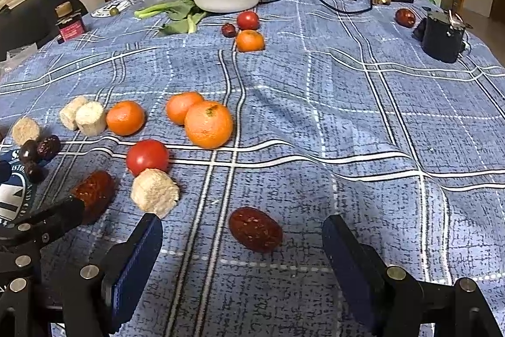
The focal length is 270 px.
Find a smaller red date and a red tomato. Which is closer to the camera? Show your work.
Smaller red date: pixel (250, 226), depth ~ 14.1 cm
Red tomato: pixel (146, 154), depth ~ 17.7 cm
Depths: 14.1 < 17.7
Answer: smaller red date
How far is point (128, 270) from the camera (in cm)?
7.4
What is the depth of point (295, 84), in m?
0.229
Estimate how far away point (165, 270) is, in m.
0.142
